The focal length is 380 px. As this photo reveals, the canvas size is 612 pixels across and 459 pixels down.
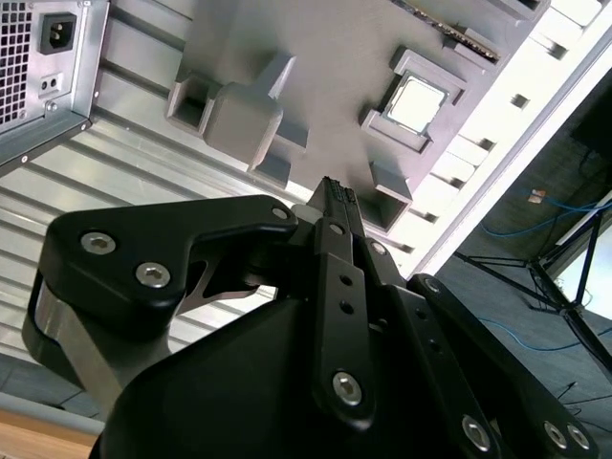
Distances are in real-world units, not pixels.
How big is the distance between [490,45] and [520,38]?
39mm

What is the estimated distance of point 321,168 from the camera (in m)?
0.33

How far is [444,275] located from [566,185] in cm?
52.1

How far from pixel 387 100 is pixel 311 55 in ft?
0.22

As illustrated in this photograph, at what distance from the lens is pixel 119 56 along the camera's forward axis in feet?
0.95

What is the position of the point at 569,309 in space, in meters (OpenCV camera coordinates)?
(0.747, 0.232, 1.058)

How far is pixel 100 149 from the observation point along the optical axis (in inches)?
13.11

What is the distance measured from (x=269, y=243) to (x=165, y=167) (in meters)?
0.26

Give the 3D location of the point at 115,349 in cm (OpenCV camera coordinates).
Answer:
(-3.5, 2.3, 6.9)

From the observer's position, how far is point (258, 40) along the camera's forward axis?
0.903 feet

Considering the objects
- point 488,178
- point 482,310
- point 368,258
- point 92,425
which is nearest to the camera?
point 368,258

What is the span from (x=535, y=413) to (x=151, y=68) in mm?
319

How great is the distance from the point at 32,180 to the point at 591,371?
7.393 ft

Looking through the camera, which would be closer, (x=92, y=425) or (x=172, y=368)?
(x=172, y=368)

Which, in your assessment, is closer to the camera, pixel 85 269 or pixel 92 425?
pixel 85 269

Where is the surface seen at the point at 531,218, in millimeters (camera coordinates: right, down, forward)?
(799, -31, 1327)

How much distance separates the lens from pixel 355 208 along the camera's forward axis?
151mm

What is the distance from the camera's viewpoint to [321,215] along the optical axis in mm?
139

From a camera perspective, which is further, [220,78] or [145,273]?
[220,78]

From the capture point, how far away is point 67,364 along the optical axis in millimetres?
83

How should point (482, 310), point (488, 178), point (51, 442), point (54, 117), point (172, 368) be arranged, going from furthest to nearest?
point (482, 310)
point (51, 442)
point (488, 178)
point (54, 117)
point (172, 368)

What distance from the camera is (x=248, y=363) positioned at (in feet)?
0.22

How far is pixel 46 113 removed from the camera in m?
0.27
